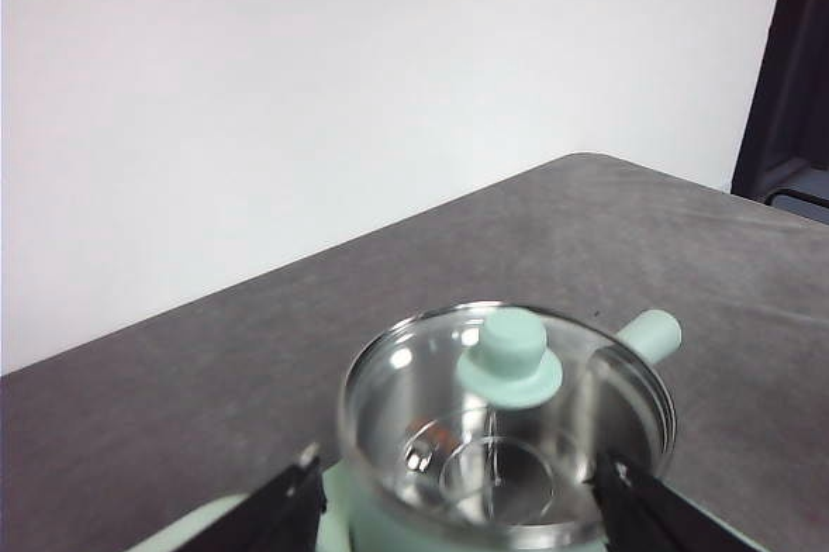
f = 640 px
> How far should the hand move laterally to line up with the lid knob at (513, 356)?
a) 2 cm to the left b) 2 cm to the right
b
> Ignoring left-right and up-down, how far ahead of the fingers along the tool axis is the lid knob at (513, 356)?
a) 26 cm b) 74 cm c) 15 cm d) 44 cm
c
